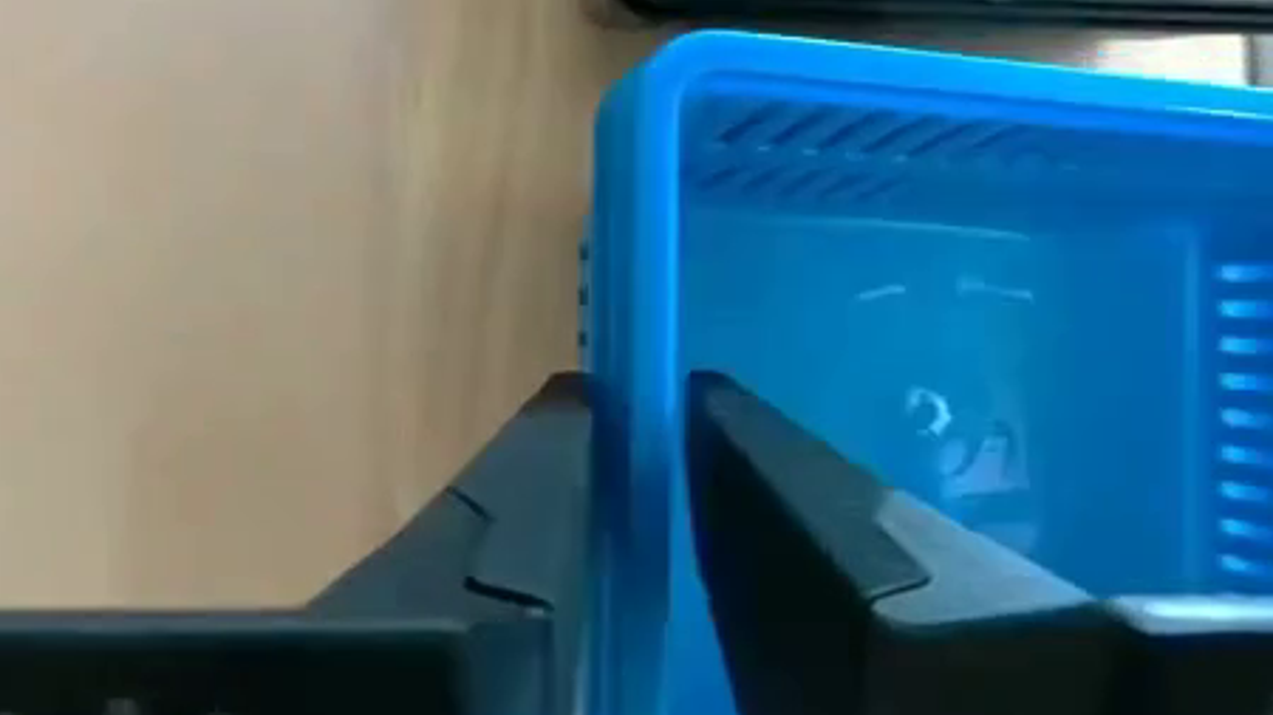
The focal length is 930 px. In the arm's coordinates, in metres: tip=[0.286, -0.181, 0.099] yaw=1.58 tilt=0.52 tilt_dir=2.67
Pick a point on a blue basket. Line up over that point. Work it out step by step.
Blue basket: at (1096, 289)
Spot straight below the gripper: (499, 393)
Gap right in the picture: about 0.123 m
Gap up in the picture: about 0.024 m
Picture right, in the arm's axes = (cos(yaw), sin(yaw)) = (cos(1.58), sin(1.58)) = (-0.009, 1.000)
Picture up, in the arm's axes = (-sin(yaw), cos(yaw)) = (-1.000, -0.009)
Move = gap right * picture right + gap up * picture up = 0.123 * (-0.009, 1.000) + 0.024 * (-1.000, -0.009) = (-0.025, 0.123) m
Target = tip + move = (0.286, -0.181) + (-0.025, 0.123) = (0.261, -0.058) m
Length of the move = sqrt((-0.025)^2 + 0.123^2) = 0.126 m
Lined up already (within 0.02 m)? 0.126 >= 0.02, so no
